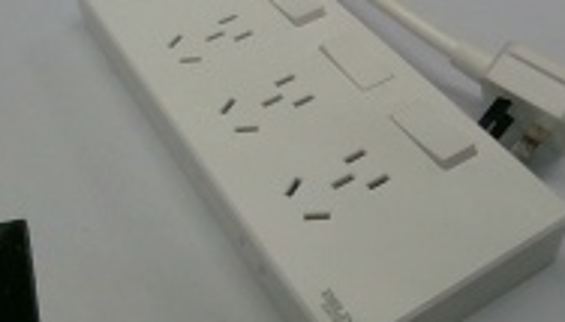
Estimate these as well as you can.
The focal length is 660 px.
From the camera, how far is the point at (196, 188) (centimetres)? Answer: 23.5
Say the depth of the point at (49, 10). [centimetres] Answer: 32.1
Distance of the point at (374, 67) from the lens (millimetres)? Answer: 238
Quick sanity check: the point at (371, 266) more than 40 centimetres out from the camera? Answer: No.
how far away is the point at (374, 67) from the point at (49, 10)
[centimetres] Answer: 17.2
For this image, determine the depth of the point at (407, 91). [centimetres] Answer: 23.1
